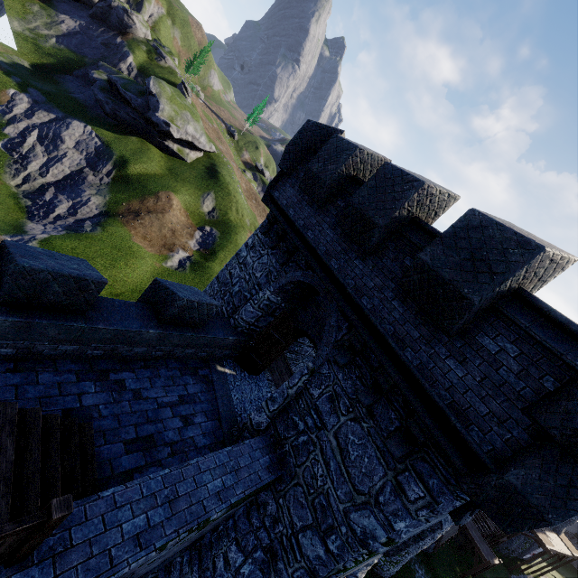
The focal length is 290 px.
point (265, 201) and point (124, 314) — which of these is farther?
point (265, 201)

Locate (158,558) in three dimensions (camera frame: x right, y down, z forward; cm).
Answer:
(-216, 446, 478)

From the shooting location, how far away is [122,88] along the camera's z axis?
37.8 meters

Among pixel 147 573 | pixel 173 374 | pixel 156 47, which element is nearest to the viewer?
pixel 147 573

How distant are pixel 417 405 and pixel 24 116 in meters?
47.8

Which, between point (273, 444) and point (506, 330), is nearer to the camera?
point (506, 330)

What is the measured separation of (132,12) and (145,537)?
70.5m

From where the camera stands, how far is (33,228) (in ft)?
83.2

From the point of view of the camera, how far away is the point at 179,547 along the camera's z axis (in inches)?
217

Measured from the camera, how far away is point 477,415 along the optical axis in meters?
4.27

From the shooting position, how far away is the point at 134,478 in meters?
5.36

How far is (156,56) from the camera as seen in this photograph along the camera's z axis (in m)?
50.2

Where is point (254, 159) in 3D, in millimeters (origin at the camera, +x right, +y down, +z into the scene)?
(-8309, -30970, 69062)

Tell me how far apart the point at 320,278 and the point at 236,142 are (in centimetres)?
6970

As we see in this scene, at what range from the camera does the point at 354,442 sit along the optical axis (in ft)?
18.9

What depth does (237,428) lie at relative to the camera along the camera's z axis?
771 centimetres

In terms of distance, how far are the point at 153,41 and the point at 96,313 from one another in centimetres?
6814

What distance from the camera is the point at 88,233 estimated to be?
2686 centimetres

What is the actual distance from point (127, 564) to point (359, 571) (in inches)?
512

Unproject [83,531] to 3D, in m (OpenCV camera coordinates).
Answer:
(-2.56, 3.02, 3.60)

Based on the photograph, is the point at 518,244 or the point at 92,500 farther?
the point at 518,244

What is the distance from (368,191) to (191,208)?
3774 centimetres

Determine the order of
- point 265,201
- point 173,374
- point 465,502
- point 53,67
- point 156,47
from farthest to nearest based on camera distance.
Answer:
1. point 156,47
2. point 53,67
3. point 265,201
4. point 173,374
5. point 465,502
